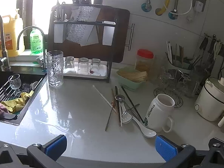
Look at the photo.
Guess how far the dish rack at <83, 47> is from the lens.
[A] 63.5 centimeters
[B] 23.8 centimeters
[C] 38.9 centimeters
[A]
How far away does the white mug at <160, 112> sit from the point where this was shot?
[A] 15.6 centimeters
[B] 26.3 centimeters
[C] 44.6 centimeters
[C]
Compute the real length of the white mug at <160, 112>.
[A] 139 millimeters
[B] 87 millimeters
[A]
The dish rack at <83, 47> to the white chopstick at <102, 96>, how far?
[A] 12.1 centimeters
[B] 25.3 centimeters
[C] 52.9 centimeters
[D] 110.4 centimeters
[B]
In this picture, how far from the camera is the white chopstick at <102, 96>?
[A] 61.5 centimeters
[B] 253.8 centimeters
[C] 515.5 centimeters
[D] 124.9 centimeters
[A]
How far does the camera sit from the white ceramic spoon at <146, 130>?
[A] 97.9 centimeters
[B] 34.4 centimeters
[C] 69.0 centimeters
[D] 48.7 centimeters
[D]
